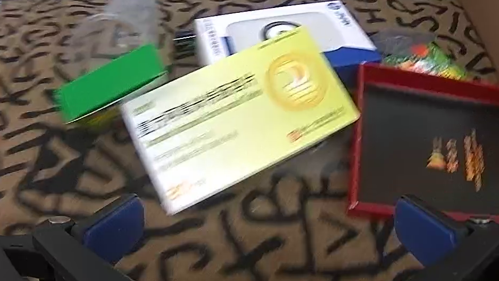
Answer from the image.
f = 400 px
Question: Which vertical rule-of-thirds line is the small green box seen at (89, 102) farther from: right or left?
Answer: right

Question: With columns numbered from the left edge, is the column shift that would bring the small green box seen at (89, 102) to the centre positive or negative?
Answer: positive

Question: Of two statements, 'the red tray seen at (402, 104) is left of the centre' and 'the red tray seen at (402, 104) is right of the centre', which is false, the second or the first?
Answer: the first

